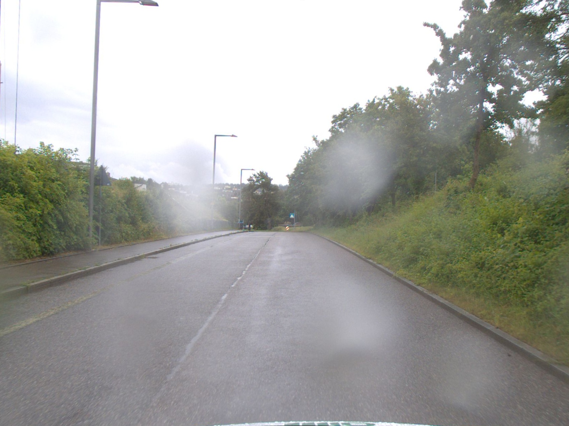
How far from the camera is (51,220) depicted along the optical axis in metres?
16.0

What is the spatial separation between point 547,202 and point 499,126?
445 inches

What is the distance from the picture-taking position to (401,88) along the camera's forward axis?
36288mm

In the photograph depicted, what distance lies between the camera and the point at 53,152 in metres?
17.9

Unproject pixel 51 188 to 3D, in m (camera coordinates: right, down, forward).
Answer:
(-6.62, -0.67, 16.48)

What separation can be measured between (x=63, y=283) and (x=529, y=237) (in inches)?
372

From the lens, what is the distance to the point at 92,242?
18.9 metres

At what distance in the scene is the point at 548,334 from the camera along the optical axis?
651 centimetres

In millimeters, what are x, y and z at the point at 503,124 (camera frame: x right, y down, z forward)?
(8152, -3155, 21188)

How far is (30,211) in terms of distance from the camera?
15377 millimetres

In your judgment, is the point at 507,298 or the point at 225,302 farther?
the point at 225,302

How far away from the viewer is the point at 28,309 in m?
8.96

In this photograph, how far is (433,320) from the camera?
27.4 feet

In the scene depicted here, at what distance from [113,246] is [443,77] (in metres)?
13.7

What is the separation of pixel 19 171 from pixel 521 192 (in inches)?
522

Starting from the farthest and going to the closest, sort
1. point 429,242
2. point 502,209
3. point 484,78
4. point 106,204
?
point 106,204 > point 484,78 > point 429,242 > point 502,209

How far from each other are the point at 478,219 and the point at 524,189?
1.45 metres

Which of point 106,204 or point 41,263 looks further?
point 106,204

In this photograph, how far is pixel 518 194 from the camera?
1278 centimetres

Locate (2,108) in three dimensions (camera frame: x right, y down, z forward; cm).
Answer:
(-2286, -812, 4714)

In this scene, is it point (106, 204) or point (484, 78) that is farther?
point (106, 204)

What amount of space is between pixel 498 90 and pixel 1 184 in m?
18.0

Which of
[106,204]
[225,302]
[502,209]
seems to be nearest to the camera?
[225,302]
